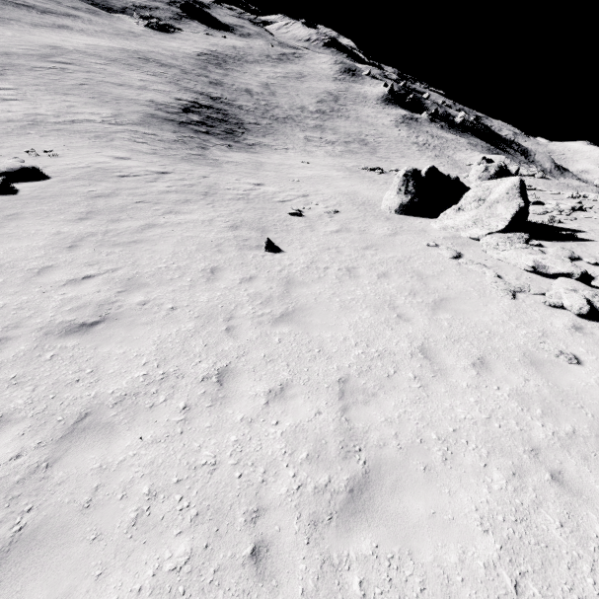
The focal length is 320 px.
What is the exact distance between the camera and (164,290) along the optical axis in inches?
316

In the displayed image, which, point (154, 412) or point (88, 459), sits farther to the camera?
point (154, 412)

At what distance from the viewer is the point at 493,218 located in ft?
45.5

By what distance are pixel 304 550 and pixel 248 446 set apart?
1490mm

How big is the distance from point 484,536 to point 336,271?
285 inches

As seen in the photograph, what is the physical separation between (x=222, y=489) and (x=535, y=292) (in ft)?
32.0

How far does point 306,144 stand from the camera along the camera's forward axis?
4510 centimetres

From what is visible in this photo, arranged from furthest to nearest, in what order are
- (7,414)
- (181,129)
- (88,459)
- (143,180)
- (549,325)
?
(181,129), (143,180), (549,325), (7,414), (88,459)

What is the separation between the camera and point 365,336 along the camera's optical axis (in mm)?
7166

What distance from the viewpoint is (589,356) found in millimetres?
6808

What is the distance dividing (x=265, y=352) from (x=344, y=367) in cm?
161

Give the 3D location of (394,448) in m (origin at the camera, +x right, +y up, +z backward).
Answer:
(1.45, -2.27, -4.83)

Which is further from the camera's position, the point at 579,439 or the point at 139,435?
the point at 579,439

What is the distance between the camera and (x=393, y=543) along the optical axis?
3.78 m

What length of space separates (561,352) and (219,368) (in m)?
7.18

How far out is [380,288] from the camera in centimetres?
917

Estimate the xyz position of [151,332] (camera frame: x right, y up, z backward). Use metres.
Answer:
(-3.10, -0.68, -6.68)

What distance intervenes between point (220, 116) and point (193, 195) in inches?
1254

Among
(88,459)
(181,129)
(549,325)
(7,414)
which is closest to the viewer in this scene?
(88,459)

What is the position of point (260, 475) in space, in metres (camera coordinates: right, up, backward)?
(-0.54, -2.40, -4.37)

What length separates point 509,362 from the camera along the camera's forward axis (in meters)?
6.59

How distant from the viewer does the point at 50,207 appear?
11319mm

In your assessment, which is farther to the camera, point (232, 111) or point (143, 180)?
point (232, 111)
